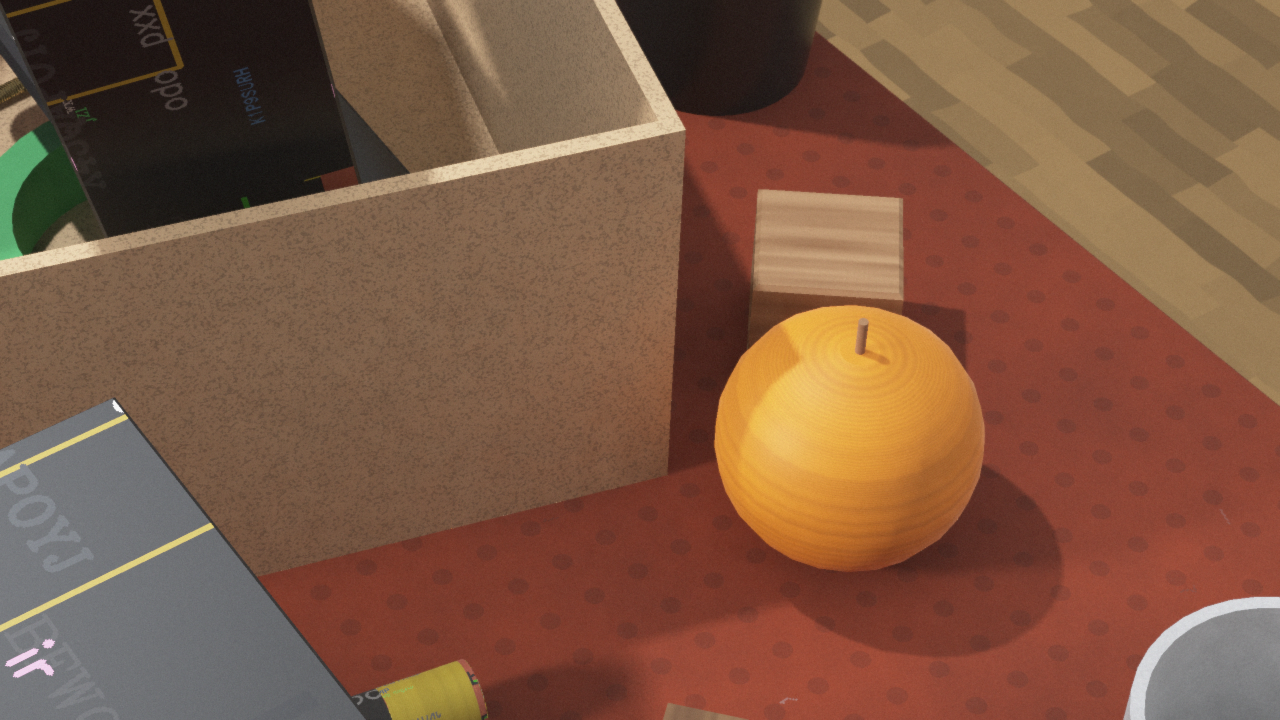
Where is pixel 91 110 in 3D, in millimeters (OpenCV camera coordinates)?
(-115, -52, 571)

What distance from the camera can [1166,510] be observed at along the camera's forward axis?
27.97 inches

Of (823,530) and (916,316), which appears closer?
(823,530)

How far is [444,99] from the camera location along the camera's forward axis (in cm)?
81.2

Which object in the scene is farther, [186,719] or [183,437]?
[183,437]

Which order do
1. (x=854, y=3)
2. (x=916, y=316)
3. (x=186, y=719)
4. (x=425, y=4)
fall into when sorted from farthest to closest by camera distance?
1. (x=854, y=3)
2. (x=425, y=4)
3. (x=916, y=316)
4. (x=186, y=719)

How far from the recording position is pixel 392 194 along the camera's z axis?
2.003 feet

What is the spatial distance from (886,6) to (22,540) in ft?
5.51

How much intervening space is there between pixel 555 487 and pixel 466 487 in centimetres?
2.5

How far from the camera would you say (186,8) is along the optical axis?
55.0 cm

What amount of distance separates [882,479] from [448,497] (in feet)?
0.37

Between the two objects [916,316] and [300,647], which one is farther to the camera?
[916,316]

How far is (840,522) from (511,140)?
0.18 m

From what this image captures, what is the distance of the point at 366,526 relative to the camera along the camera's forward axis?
687 millimetres

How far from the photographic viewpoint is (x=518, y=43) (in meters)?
0.74

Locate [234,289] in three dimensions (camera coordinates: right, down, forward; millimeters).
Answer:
(-92, -16, 614)

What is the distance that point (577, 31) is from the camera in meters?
0.68

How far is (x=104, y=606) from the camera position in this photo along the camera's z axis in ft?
1.51

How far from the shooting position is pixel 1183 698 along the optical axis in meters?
0.59

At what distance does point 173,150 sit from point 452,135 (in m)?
0.21

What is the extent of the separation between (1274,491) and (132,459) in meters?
0.35

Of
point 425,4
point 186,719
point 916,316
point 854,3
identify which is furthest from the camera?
point 854,3

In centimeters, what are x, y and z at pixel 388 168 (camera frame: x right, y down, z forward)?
(-6.7, -5.1, 72.3)
